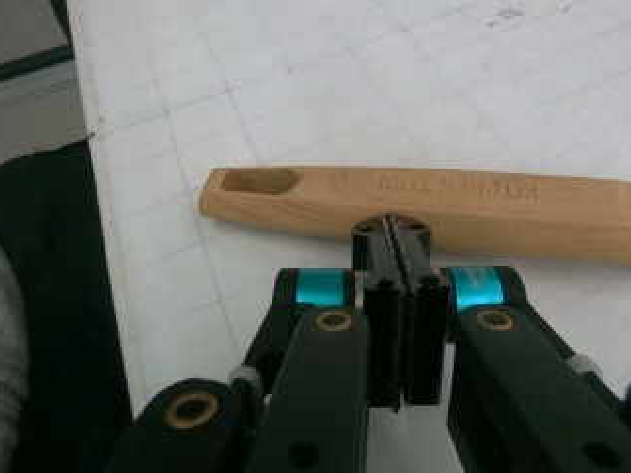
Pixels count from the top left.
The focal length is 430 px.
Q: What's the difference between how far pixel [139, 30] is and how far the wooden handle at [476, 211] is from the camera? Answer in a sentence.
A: I'd say 9.3 centimeters.
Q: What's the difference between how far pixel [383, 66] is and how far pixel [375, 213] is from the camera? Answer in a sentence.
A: I'd say 5.8 centimeters.
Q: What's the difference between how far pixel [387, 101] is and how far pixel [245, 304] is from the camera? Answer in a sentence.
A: I'd say 3.1 centimeters.
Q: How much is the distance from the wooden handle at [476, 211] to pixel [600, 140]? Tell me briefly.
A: Best guess: 6.5 centimeters.
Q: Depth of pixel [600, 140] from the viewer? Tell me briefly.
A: Somewhere near 12.4 centimeters.
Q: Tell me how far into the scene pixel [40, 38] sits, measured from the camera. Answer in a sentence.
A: The depth is 131.6 centimeters.
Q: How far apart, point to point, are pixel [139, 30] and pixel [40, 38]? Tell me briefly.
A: About 144.0 centimeters.
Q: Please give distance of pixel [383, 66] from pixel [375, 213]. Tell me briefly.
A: Around 8.2 centimeters.
